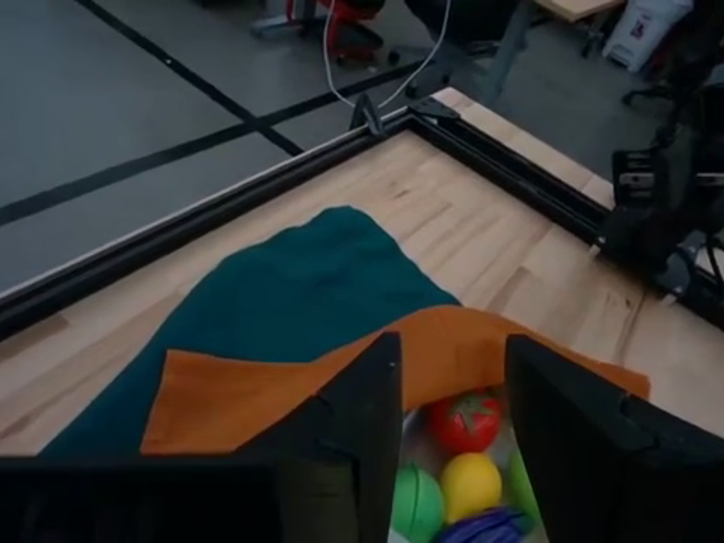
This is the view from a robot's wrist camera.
Between the spot at (619, 160) and the spot at (398, 27), which is further from where the shot was taken?
The spot at (398, 27).

Given the spot at (86, 273) and the spot at (530, 61), return the one closer to the camera.
The spot at (86, 273).

What's the distance between the spot at (398, 27) and the spot at (248, 55)? Round it. Write numbers in words.
One hundred nine centimetres.

What's the straight distance from the spot at (86, 273) over to the spot at (619, 160)? Round it. Write numbers in words.
Forty-seven centimetres.

i need the depth for the spot at (248, 55)
Round it. Write numbers in words.
Two hundred fifty-six centimetres.

For this image, determine the depth of the spot at (519, 460). Round it. Write numbers in words.
Thirty-five centimetres.

What's the camera's distance to the spot at (29, 153)? Round it. Write numbers in words.
One hundred seventy-three centimetres.

